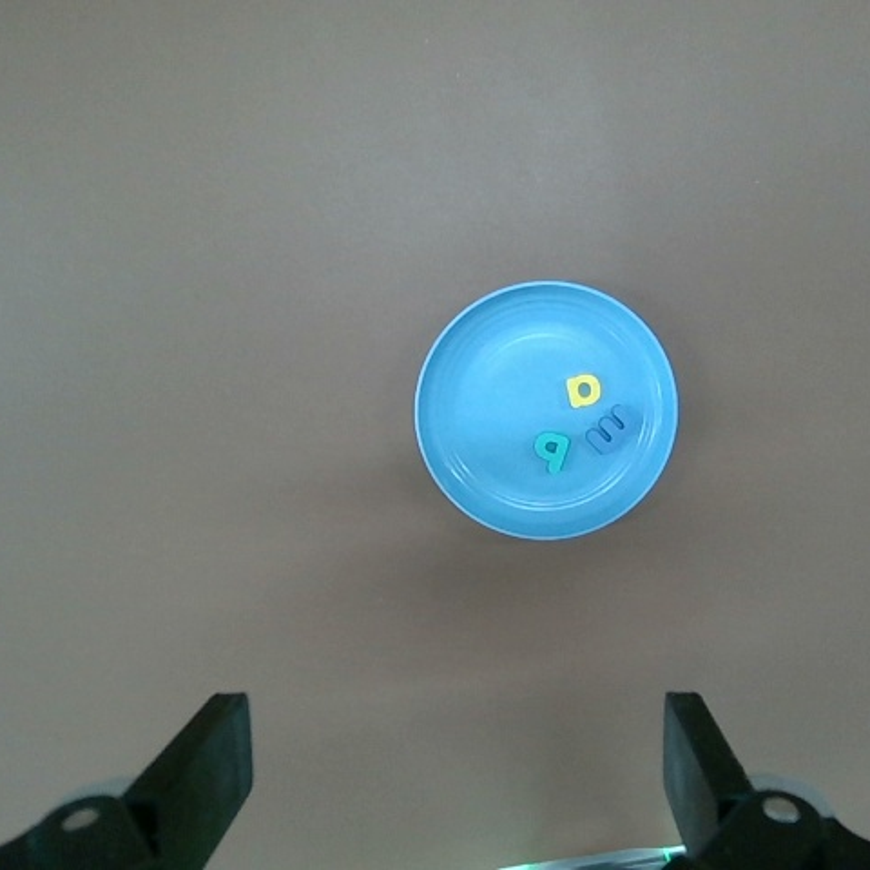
In the photo, the blue plate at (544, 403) is found to the right of the gripper.
Along the tool axis, the blue plate sits beyond the tool tip by 38.4 cm.
